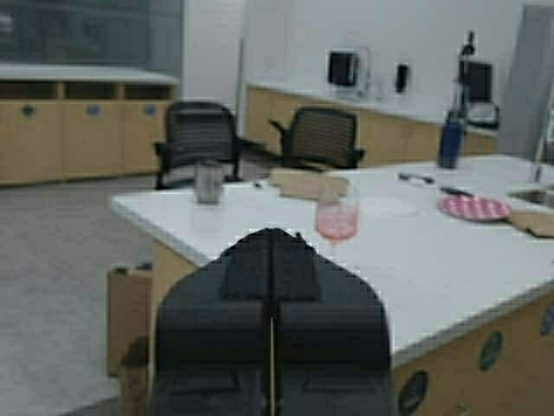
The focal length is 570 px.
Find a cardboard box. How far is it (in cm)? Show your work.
Position in the image: (130, 285)
Opposite edges: (107, 321), (149, 321)
Apparent span = 149 - 107 = 42 px
True span ~ 14.9 cm
Depth = focal length * true span / apparent span = 570 * 14.9 / 42 = 202.2 cm
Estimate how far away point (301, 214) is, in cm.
150.7
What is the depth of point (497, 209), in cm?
167.7
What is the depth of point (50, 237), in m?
3.25
